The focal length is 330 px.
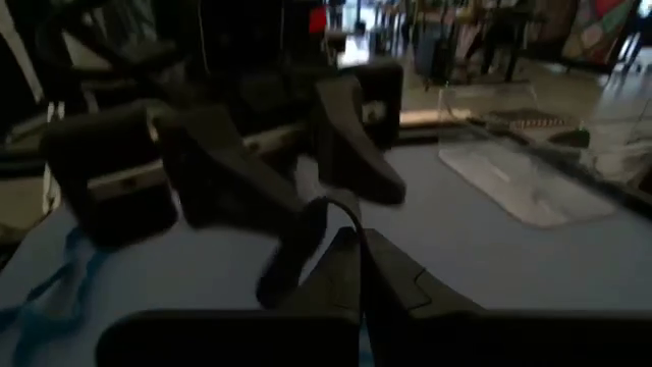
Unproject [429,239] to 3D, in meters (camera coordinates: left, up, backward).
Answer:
(-0.113, -0.061, -0.373)

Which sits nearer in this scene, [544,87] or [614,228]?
[614,228]

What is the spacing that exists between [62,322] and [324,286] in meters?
0.302

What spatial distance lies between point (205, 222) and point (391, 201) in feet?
0.292

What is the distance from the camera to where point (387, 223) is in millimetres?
398

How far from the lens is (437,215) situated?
0.413m

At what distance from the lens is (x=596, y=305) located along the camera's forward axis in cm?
29.4

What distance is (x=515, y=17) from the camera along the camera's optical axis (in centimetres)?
362.6

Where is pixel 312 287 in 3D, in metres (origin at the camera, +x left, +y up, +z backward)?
(0.003, -0.020, -0.065)

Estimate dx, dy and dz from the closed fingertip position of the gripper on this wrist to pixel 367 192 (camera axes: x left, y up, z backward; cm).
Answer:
(-0.6, 1.5, -3.8)

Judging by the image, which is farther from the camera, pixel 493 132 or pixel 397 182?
pixel 493 132

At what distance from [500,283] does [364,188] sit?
24.2 cm

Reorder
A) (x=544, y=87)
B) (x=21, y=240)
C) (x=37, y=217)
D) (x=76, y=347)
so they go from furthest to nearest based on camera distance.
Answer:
1. (x=544, y=87)
2. (x=37, y=217)
3. (x=21, y=240)
4. (x=76, y=347)

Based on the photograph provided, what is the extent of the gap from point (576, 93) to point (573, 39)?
1.176 metres

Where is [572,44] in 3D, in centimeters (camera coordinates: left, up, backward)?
(-323.2, 187.3, -437.0)

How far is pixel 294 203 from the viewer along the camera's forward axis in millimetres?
120

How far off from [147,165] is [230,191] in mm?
44

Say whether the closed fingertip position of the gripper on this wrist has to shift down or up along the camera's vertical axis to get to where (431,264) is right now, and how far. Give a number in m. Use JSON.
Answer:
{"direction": "down", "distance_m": 0.062}

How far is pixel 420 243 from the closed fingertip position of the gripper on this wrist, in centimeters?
27.6

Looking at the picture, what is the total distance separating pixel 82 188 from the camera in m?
0.136

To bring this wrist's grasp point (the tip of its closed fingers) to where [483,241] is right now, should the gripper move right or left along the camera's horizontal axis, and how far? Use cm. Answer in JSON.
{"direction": "right", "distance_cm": 16.2}

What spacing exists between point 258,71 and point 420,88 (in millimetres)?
4102

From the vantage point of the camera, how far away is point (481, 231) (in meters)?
0.385

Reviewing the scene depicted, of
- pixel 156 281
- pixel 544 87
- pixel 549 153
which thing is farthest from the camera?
pixel 544 87

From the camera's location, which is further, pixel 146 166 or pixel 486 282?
pixel 486 282

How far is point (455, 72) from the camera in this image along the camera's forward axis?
13.787ft

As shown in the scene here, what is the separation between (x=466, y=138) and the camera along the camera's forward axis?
2.043ft
